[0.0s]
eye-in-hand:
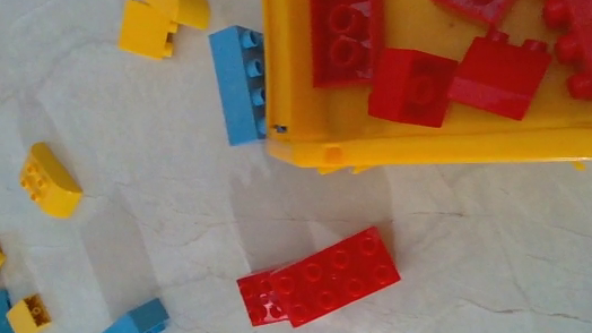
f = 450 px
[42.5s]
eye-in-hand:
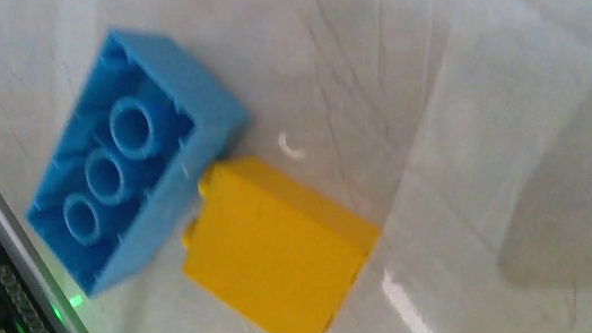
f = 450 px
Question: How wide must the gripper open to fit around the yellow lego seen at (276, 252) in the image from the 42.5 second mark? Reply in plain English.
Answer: Something like 1.5 inches.

